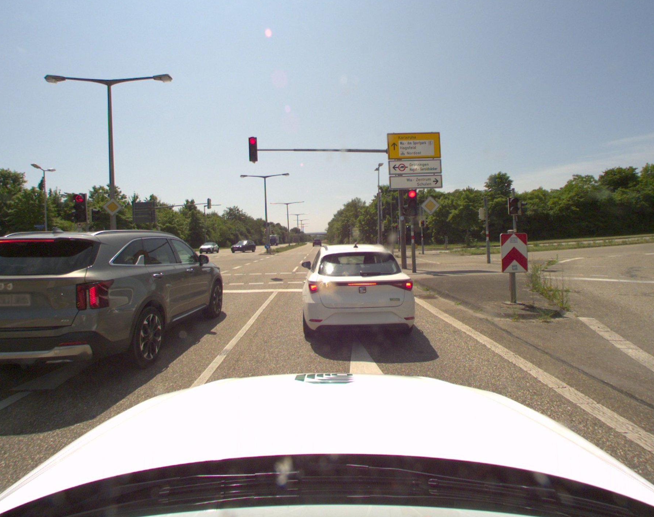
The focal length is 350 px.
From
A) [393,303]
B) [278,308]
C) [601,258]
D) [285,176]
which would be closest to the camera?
[393,303]

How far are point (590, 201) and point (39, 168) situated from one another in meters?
70.2

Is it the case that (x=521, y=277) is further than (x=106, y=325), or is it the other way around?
(x=521, y=277)

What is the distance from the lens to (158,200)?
7520 centimetres

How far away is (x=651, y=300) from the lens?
7.90 metres

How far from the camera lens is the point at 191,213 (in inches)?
2892

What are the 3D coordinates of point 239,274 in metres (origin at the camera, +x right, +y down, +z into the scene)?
(-4.10, 0.71, 16.40)

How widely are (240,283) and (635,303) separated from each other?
427 inches

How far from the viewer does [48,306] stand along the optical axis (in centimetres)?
351

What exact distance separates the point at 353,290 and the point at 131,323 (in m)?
2.76

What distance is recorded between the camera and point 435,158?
17.0 m

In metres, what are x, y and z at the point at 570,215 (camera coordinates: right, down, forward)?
(38.21, -6.71, 56.26)

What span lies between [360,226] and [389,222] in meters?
6.83

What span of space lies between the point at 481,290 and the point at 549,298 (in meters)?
1.76

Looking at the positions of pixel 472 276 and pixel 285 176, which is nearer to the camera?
pixel 472 276

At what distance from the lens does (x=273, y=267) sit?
20.1 meters

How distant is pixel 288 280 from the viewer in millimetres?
13571

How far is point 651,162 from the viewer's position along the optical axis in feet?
217

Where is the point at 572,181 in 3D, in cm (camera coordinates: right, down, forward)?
(4077, -1267, 5924)

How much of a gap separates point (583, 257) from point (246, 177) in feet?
106

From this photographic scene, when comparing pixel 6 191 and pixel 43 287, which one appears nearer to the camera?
pixel 43 287

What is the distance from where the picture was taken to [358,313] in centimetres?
492

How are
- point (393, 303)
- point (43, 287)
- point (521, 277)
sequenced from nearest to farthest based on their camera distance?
point (43, 287) → point (393, 303) → point (521, 277)
